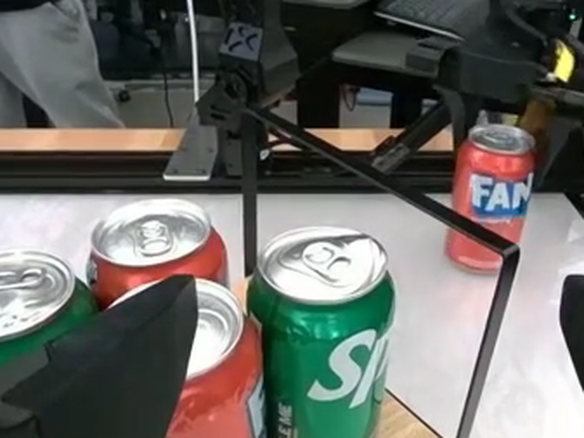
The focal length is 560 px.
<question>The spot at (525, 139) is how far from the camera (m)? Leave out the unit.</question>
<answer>0.450</answer>
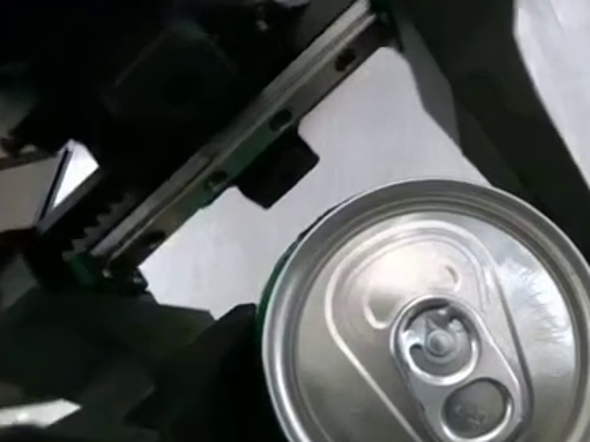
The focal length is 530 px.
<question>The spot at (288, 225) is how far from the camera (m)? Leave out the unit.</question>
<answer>0.389</answer>
